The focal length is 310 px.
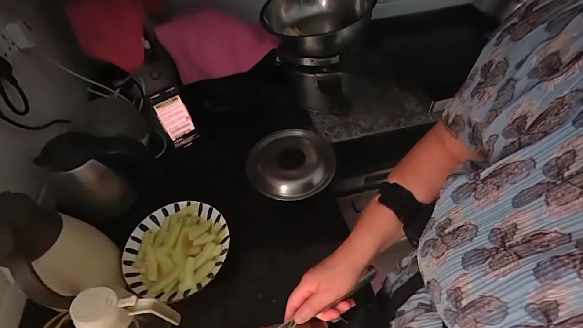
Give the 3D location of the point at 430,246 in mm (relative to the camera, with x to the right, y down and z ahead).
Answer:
(124, 73, 275)

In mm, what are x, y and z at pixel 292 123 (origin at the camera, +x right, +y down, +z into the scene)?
(2, -113, 855)

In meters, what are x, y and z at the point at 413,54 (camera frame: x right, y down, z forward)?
(0.367, -0.331, 0.930)

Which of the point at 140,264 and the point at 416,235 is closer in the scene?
the point at 416,235

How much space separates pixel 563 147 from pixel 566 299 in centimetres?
8.8

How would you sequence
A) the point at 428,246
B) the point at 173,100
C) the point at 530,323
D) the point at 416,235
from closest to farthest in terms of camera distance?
the point at 530,323
the point at 428,246
the point at 416,235
the point at 173,100

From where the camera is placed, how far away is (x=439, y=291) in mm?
252

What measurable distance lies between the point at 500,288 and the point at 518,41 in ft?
0.562

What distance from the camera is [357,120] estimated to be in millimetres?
809

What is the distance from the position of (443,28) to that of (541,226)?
3.473ft

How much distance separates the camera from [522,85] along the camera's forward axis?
0.215m

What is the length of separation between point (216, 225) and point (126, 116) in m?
0.390

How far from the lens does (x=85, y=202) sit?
0.560m

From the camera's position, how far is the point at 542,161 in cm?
19.6

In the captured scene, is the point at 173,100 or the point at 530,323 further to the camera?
the point at 173,100

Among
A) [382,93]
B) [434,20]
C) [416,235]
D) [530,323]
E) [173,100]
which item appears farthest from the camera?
[434,20]

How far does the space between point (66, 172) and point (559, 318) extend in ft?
2.116

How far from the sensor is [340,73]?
2.342 feet

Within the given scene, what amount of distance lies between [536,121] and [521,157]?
2.6 cm

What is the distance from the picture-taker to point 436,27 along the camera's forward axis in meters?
1.053

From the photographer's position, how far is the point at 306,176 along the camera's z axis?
701 mm

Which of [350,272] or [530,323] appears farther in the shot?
[350,272]

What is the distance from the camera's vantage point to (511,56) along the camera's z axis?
0.223 meters
